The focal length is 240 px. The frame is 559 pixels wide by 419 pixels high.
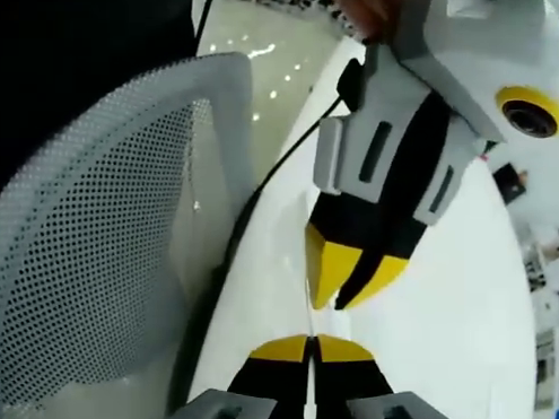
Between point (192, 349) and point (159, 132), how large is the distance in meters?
0.187

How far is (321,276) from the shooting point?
4.33 inches

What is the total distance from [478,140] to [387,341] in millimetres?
260

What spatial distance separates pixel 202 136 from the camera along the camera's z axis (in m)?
0.203

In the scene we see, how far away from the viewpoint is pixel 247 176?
0.281 meters

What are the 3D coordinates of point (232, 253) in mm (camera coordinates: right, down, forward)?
(-50, 46, 245)

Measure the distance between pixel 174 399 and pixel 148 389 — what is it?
0.091 ft

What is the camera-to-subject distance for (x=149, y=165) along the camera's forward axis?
0.157 meters

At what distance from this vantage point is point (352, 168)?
9.1cm

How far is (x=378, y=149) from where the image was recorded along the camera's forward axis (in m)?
0.090

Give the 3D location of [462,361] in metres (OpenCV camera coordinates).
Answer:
(0.316, 0.274, 0.264)

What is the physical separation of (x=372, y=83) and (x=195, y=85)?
0.442ft

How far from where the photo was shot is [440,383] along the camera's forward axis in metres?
0.230

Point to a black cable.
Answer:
(243, 226)

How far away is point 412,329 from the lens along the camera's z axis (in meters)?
0.269

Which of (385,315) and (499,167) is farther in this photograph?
(499,167)

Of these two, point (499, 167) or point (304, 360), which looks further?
point (499, 167)

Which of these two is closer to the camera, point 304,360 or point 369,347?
point 304,360
